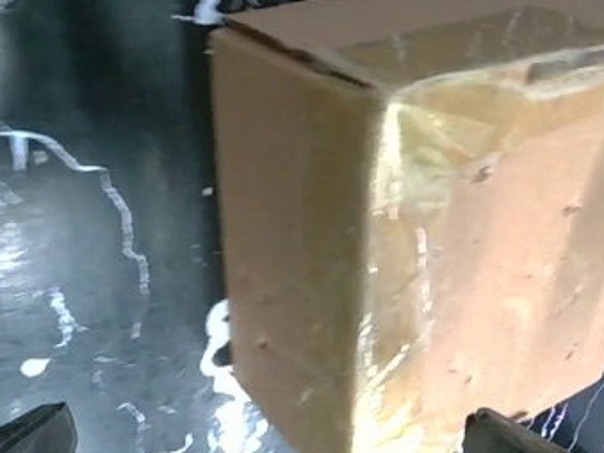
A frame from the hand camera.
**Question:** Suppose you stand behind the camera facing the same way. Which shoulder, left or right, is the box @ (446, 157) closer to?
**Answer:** right

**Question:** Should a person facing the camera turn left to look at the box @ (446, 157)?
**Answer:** yes

